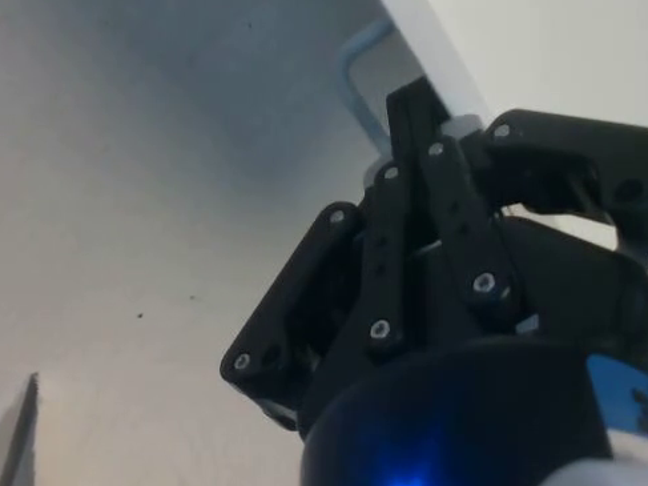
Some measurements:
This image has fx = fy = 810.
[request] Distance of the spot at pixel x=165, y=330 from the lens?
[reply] Relative to the camera, the spot at pixel x=165, y=330 sits at a depth of 521 mm.
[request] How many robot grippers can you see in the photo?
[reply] There is one gripper.
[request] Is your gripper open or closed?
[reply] Your gripper looks closed.
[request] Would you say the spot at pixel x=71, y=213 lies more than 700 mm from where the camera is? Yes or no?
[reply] no
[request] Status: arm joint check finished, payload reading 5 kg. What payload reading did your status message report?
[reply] 5 kg
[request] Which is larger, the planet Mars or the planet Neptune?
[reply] Neptune
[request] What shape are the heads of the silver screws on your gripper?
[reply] Round
